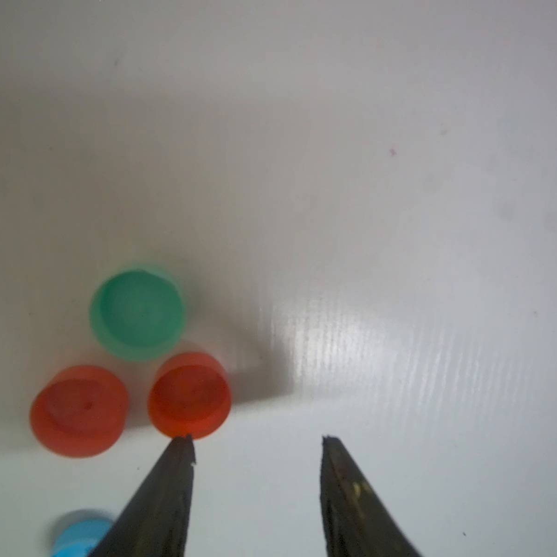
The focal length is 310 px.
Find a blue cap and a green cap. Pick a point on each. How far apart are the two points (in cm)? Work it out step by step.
Blue cap: pixel (78, 536), depth ≈ 11.0 cm
Green cap: pixel (138, 314), depth ≈ 9.5 cm
Offset in the image plane ≈ 8.0 cm
Depth offset = 11.0 - 9.5 = 1.5 cm
Straight-line distance = sqrt(offset in the image plane^2 + depth offset^2) = sqrt(8.0^2 + 1.5^2) = 8.1 cm
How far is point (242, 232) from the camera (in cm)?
9.6
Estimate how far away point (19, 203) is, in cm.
8.4
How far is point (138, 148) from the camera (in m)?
0.085
